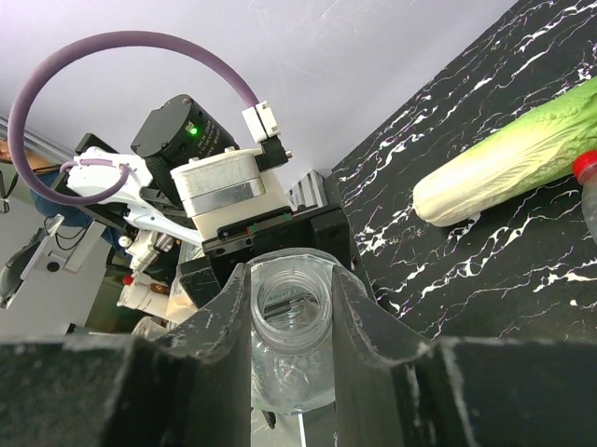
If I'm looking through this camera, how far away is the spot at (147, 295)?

86.6cm

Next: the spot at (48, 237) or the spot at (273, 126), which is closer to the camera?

The spot at (273, 126)

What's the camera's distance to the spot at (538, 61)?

50.8cm

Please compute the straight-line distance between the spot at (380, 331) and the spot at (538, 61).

58.9cm

